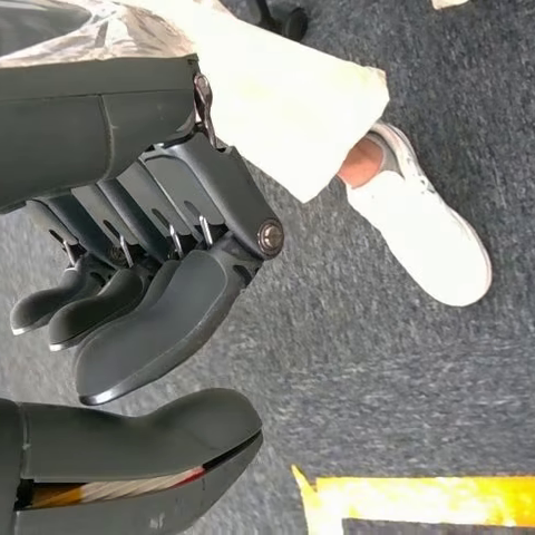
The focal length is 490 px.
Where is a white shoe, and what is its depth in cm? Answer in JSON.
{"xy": [434, 242], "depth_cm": 60.2}
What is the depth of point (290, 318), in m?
0.772
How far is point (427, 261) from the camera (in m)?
0.615
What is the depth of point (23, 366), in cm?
120.6
